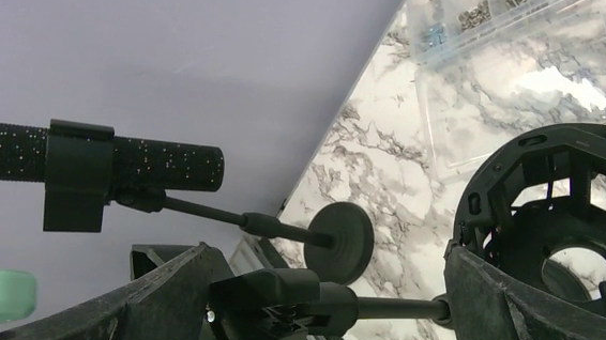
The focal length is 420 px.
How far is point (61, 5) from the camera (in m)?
0.41
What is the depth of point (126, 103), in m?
0.49
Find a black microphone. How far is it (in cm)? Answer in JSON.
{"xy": [144, 163], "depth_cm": 31.4}
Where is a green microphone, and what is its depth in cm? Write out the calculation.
Pixel: (17, 284)
Edges: (18, 271), (18, 319)
Span in the image = 319 - 271 = 48 px
Actual span ≈ 1.9 cm
Distance from the camera = focal length · actual span / span in the image = 420 · 1.9 / 48 = 16.6 cm
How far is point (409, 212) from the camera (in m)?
0.48
